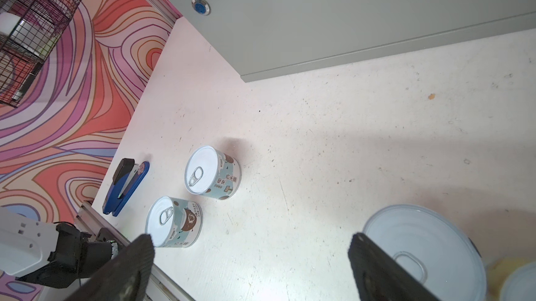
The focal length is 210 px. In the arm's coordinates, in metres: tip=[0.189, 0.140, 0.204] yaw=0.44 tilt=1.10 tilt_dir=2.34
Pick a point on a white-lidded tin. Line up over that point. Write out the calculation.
White-lidded tin: pixel (212, 170)
Going straight down, the gripper lands at: (342, 251)
Offset right in the image ≈ -0.155 m
Offset up in the image ≈ 0.104 m
Image right, in the arm's axes = (cos(yaw), sin(yaw)) = (cos(0.44), sin(0.44)) = (0.905, 0.426)
Image up, in the arm's axes = (-sin(yaw), cos(yaw)) = (-0.426, 0.905)
Move = offset right * image right + offset up * image up = -0.155 * (0.905, 0.426) + 0.104 * (-0.426, 0.905) = (-0.185, 0.028) m
Target = tip + move = (0.189, 0.140) + (-0.185, 0.028) = (0.004, 0.168) m
Length of the move = sqrt((-0.185)^2 + 0.028^2) = 0.187 m
Lined up already (within 0.02 m)? 0.187 >= 0.02, so no
